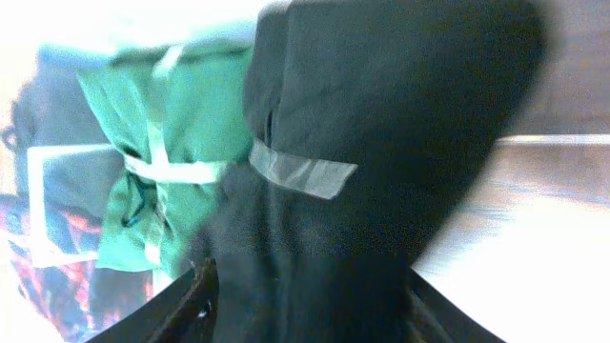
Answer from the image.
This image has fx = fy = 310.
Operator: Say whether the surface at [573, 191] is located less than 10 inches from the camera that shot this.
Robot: Yep
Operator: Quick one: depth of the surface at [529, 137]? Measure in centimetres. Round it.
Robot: 13 centimetres
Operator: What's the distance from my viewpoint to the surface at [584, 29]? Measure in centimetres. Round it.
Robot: 11 centimetres
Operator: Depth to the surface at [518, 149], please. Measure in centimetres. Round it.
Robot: 13 centimetres
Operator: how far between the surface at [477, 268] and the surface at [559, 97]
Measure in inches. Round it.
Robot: 3 inches
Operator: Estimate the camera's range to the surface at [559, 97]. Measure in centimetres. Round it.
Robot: 12 centimetres
